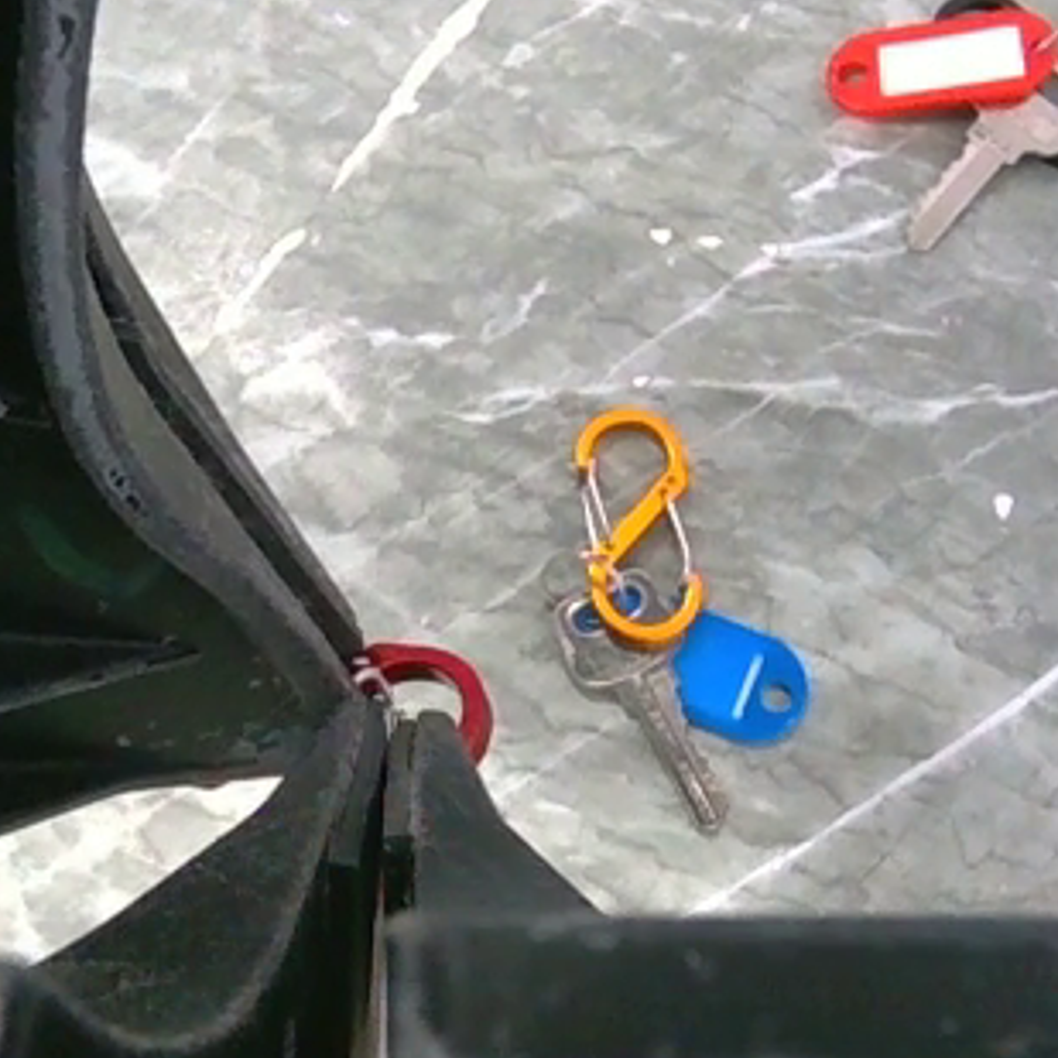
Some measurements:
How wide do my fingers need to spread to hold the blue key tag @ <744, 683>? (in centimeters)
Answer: Looks like 2.8 centimeters.
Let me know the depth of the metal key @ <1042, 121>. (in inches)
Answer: The metal key @ <1042, 121> sits about 11.6 inches away.
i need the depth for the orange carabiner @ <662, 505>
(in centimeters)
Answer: It's roughly 27.7 centimeters from the lens.
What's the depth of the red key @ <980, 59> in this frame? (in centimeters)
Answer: Somewhere near 29.4 centimeters.
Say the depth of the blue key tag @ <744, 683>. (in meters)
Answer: The depth is 0.269 meters.
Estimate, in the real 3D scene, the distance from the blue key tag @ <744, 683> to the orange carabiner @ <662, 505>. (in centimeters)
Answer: Around 4.0 centimeters, point to point.
